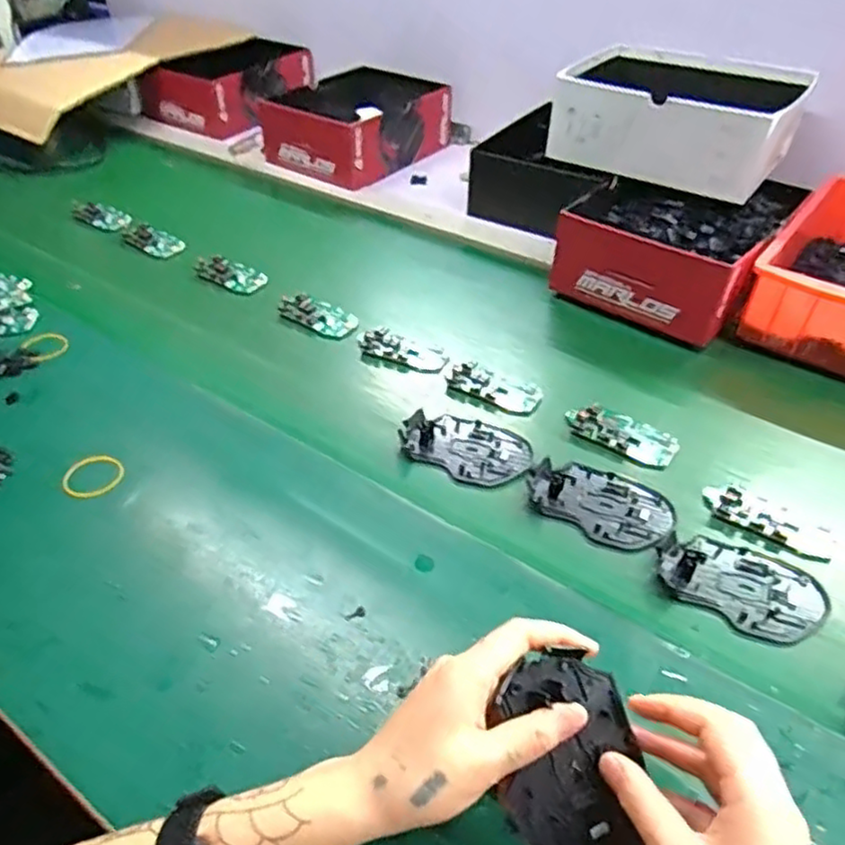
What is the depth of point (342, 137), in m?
1.001
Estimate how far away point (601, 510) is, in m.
0.540
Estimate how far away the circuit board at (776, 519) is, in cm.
52.2
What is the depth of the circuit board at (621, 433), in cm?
59.7
